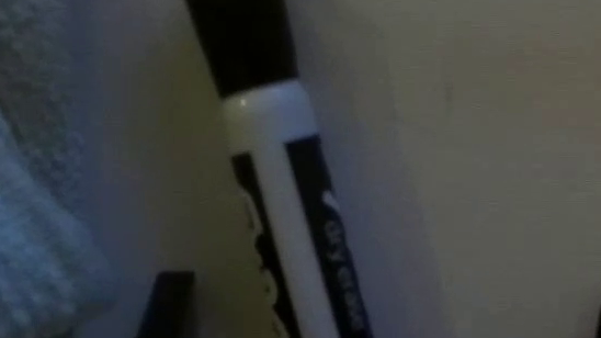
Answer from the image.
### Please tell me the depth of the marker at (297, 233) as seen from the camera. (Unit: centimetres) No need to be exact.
14 centimetres

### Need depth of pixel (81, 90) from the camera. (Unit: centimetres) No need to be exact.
16 centimetres

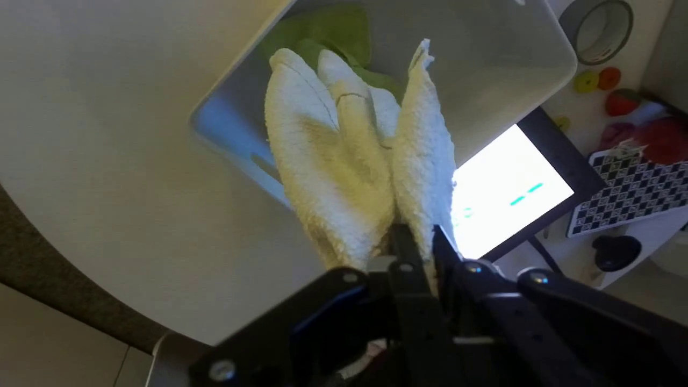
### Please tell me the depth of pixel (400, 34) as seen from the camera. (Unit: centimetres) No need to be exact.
57 centimetres

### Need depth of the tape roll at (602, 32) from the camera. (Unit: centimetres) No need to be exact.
60 centimetres

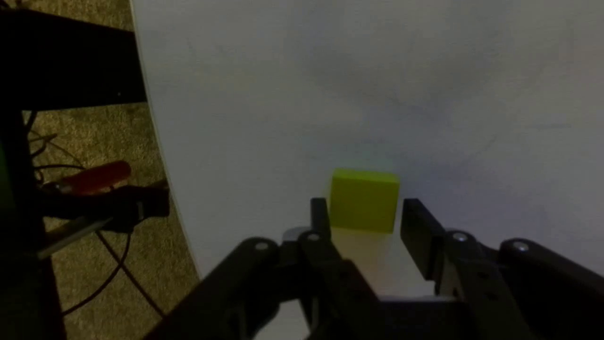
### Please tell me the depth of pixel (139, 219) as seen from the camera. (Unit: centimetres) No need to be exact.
25 centimetres

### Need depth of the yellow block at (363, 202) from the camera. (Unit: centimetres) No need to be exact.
17 centimetres

